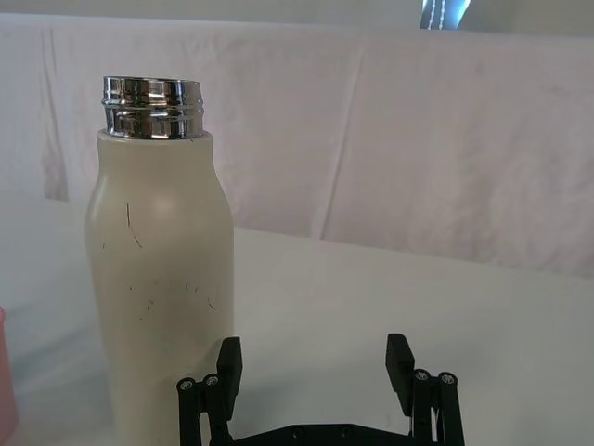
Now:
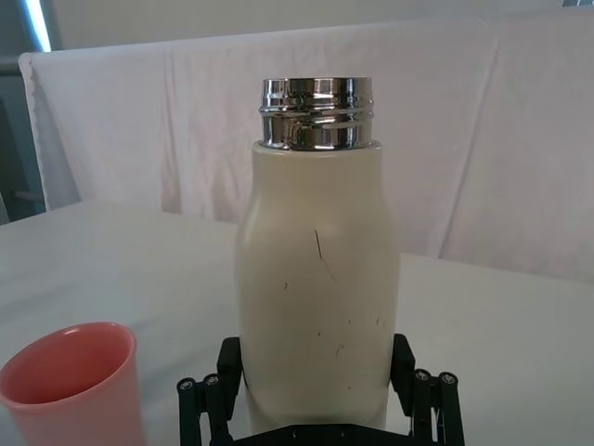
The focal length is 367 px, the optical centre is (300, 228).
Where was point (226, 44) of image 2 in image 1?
[113, 26]
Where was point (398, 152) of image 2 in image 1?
[283, 143]
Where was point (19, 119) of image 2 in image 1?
out of view
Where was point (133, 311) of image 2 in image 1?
[7, 297]
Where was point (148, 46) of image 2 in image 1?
[20, 17]
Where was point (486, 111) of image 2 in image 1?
[355, 110]
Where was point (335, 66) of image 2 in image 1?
[224, 59]
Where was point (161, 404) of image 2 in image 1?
[38, 378]
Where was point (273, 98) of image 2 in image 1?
[112, 94]
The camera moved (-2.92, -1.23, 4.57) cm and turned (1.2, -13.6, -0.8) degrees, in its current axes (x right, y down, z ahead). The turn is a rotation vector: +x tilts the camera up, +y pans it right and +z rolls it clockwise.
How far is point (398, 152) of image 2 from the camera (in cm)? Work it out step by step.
In image 1: (283, 143)
Lens distortion: small
With the camera's turn undone = (283, 143) rotated by (-1.2, 13.6, 0.8) degrees = (372, 150)
Disparity in x = 372 - 398 = -26 px
Pixels from centre = 372 - 300 = 72 px
Depth = (focal length · move right - pixels from centre · move ahead) / disparity = (367 · (-2.92) - 72 · 4.57) / (-26) = (-1071.64 - 329.04) / (-26) = -1400.68 / (-26) = 53.9 cm
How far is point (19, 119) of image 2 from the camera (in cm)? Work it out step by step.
In image 1: out of view, so can't triangulate
Depth ≈ 102.4 cm
